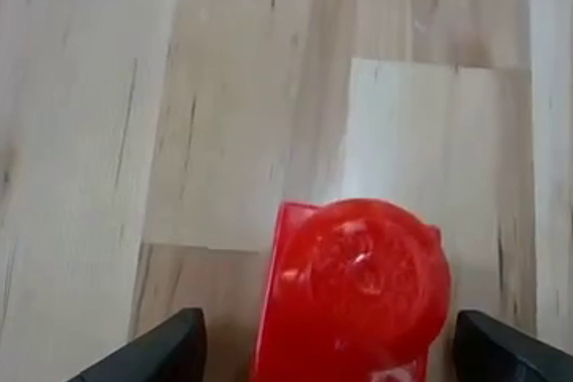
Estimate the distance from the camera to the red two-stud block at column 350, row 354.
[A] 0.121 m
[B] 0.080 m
[B] 0.080 m
